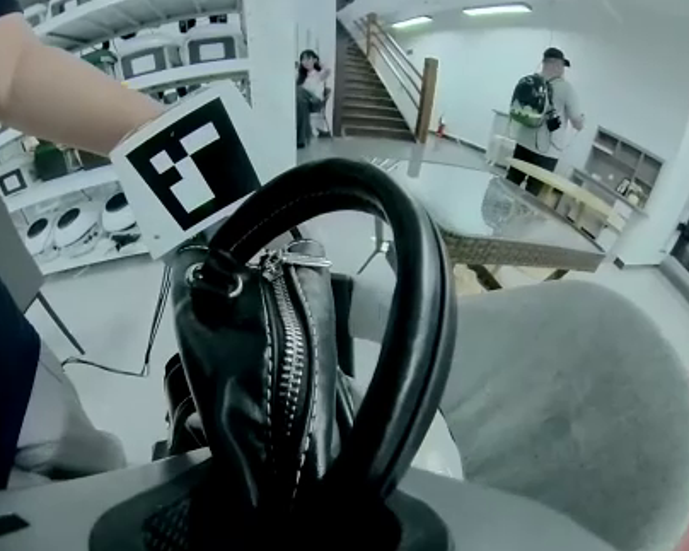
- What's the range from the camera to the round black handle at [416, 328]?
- 63 mm
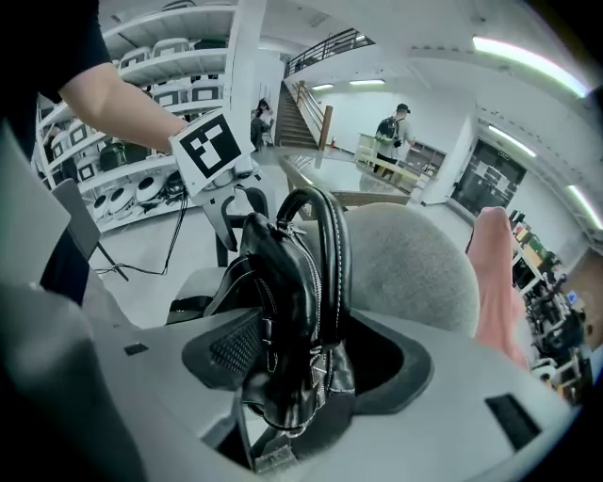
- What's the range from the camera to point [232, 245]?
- 210 mm
